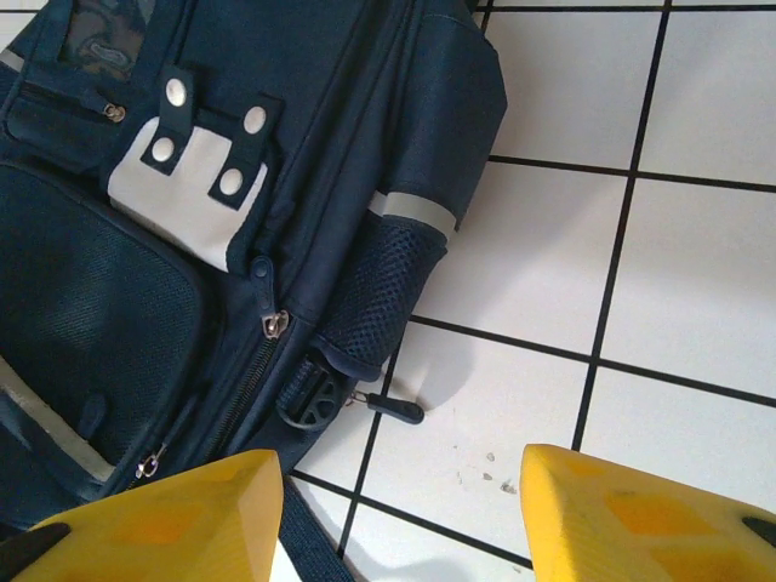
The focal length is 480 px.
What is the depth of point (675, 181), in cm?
24.1
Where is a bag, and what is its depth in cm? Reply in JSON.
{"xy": [238, 178], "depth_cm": 24.0}
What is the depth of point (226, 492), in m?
0.07
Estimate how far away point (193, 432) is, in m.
0.23
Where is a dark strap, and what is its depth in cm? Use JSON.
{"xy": [317, 563], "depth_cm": 25.0}
